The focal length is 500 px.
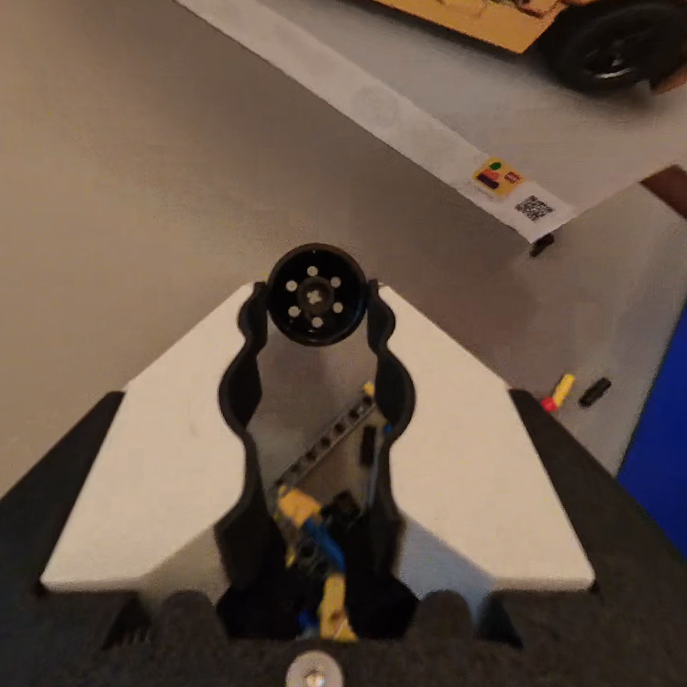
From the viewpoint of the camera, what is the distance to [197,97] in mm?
199

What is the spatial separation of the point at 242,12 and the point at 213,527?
19.6cm

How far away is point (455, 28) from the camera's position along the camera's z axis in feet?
0.526

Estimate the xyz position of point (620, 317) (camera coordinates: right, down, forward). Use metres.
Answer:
(0.134, -0.012, 0.247)

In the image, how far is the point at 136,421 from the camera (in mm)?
85

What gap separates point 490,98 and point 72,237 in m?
0.164

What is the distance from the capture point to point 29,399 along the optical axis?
181mm

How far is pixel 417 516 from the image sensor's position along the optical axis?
0.071 m

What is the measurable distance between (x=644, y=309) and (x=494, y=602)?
0.233 metres

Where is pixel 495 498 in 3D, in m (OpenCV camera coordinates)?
(0.022, 0.023, 0.074)

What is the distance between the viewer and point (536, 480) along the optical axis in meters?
0.077

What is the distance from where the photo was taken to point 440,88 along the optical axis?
0.184 m

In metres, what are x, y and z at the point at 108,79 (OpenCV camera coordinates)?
(-0.093, -0.104, 0.191)

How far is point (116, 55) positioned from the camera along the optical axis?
19.2cm

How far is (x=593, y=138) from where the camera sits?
0.578 feet
